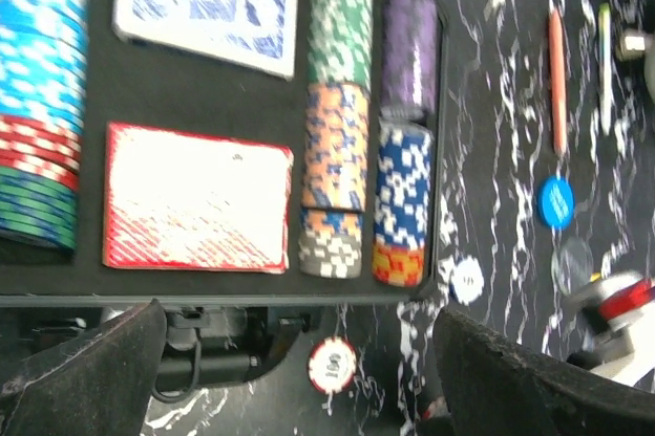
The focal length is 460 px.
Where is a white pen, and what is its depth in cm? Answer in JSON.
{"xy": [606, 37], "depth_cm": 47.3}
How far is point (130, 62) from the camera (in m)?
0.212
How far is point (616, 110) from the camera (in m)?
0.500
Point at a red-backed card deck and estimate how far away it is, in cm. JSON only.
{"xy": [197, 188], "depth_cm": 22.2}
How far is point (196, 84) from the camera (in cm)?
22.7
